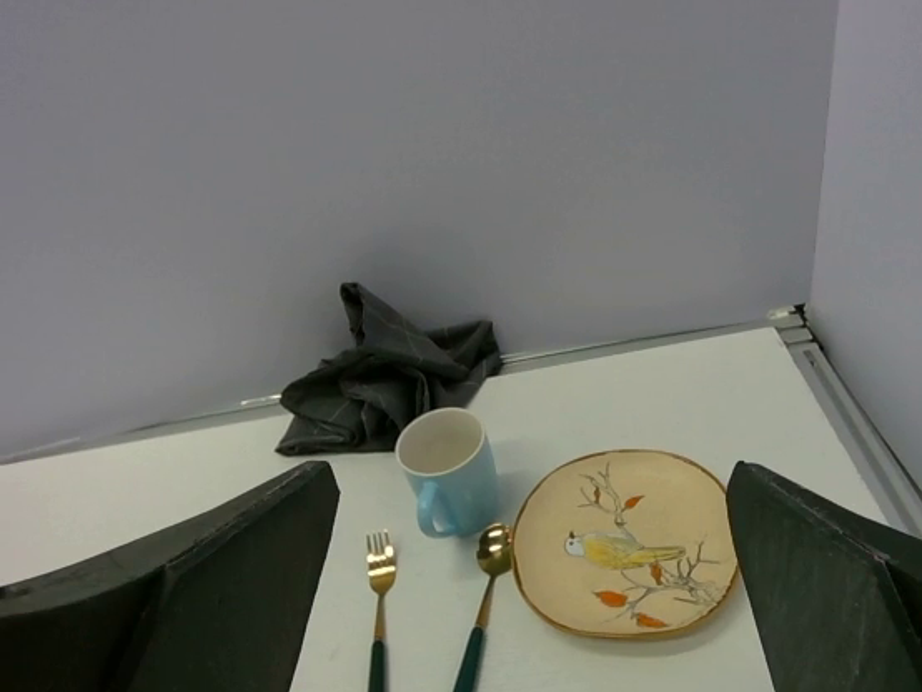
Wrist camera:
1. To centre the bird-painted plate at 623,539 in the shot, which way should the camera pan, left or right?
right
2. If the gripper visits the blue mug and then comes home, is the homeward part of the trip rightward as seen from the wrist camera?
yes
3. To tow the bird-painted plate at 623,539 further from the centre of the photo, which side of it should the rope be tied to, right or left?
right
